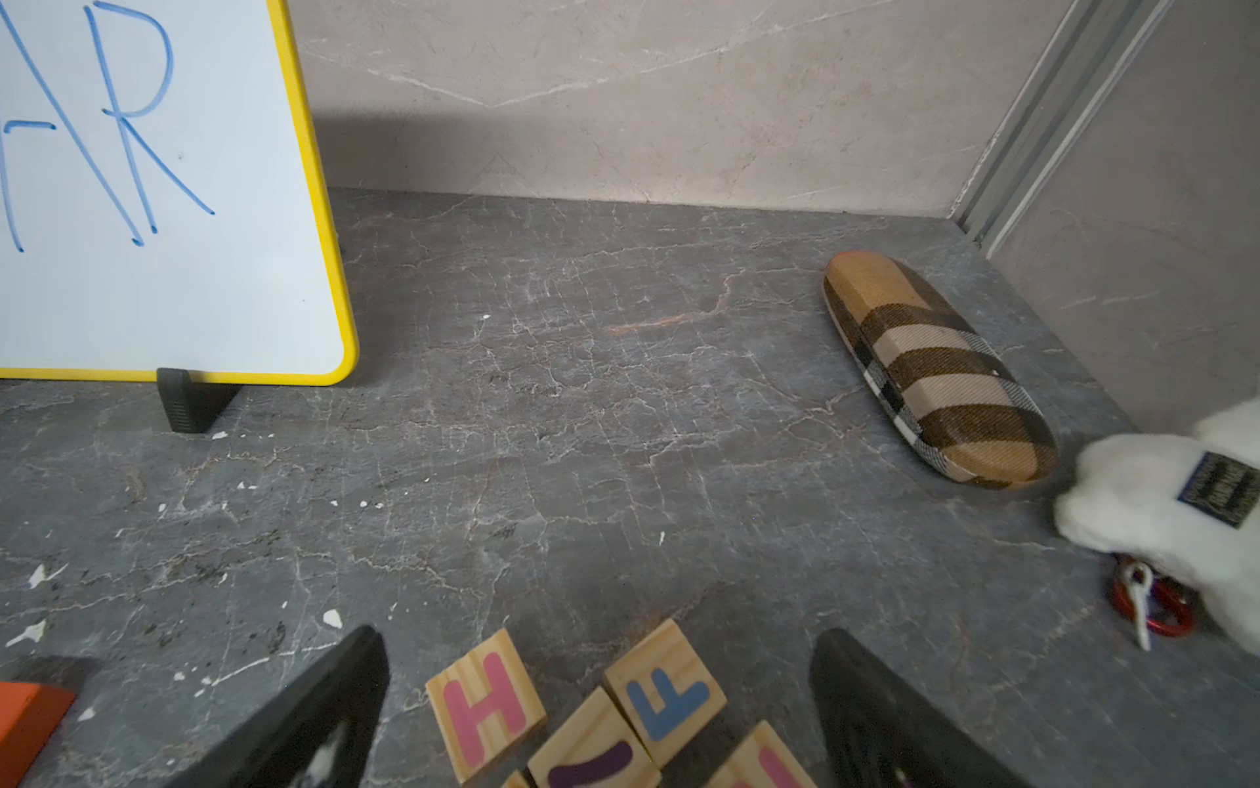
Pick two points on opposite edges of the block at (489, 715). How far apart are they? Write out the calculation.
True span ≈ 3.0 cm
Opposite edges: (453, 664), (511, 745)
Span in the image = sqrt((511 - 453)^2 + (745 - 664)^2) = 100 px
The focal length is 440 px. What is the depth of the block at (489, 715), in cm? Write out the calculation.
Depth = focal length * true span / span in the image = 440 * 3.0 / 100 = 13.2 cm
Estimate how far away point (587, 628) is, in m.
0.171
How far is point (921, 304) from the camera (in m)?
0.246
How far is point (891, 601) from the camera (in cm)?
17.9
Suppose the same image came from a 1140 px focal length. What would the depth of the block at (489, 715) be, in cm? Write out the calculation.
Depth = focal length * true span / span in the image = 1140 * 3.0 / 100 = 34.2 cm
